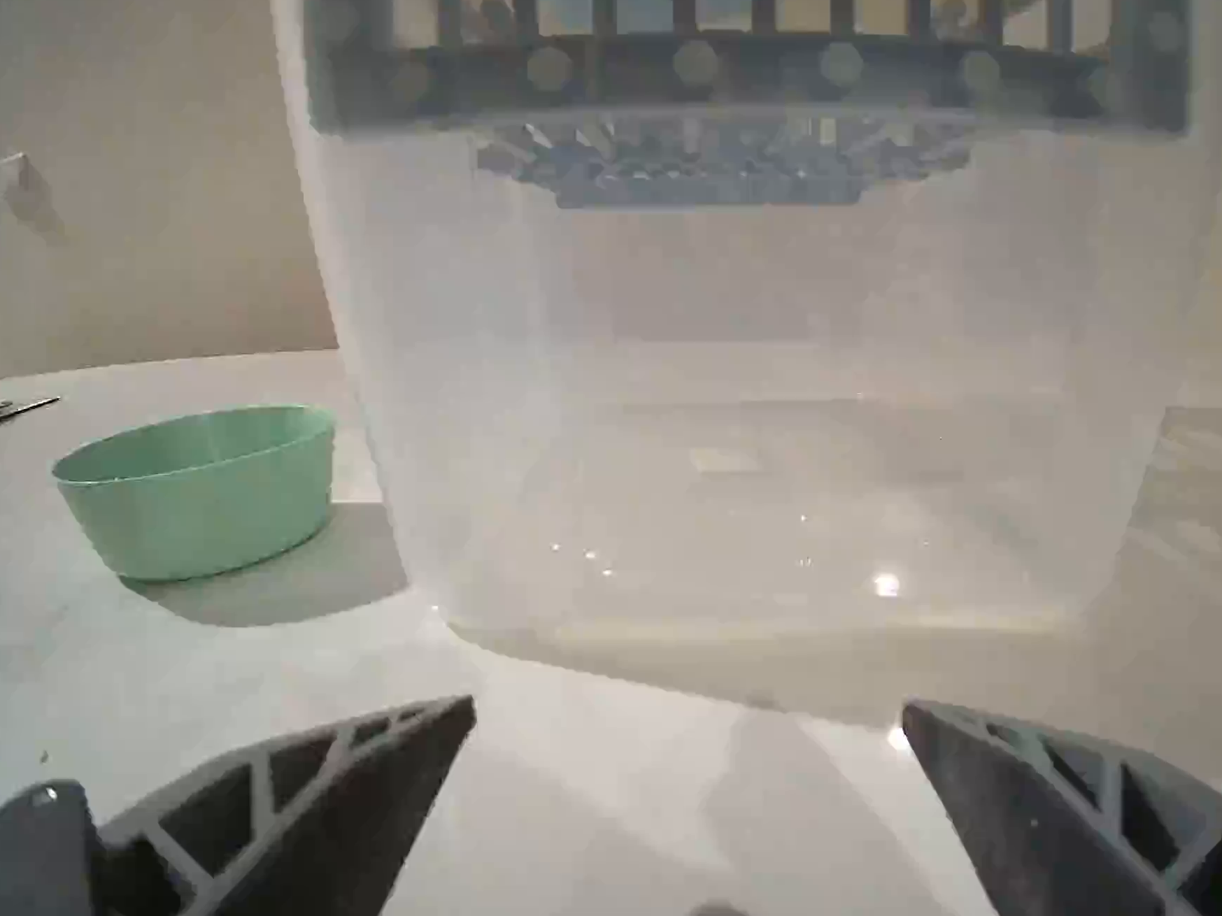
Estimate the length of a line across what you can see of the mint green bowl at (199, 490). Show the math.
Actual size ≈ 9.9 cm
Opposite edges: (79, 525), (332, 463)
Apparent size = √((332 − 79)² + (525 − 463)²) = 260 px
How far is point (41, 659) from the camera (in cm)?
19.3
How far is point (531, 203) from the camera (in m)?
0.15
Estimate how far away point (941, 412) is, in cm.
18.1
